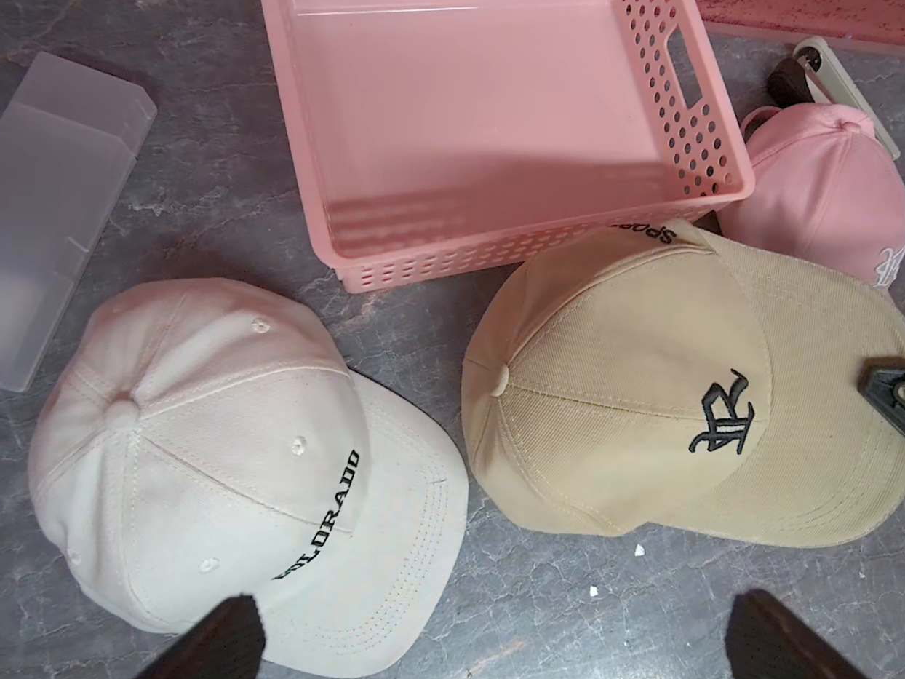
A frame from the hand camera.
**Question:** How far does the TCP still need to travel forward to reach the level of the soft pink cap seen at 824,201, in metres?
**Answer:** 0.334 m

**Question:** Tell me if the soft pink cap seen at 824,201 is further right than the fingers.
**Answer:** Yep

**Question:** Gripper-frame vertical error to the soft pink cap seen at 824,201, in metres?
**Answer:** Up by 0.003 m

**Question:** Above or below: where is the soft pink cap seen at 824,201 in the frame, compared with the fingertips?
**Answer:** Above

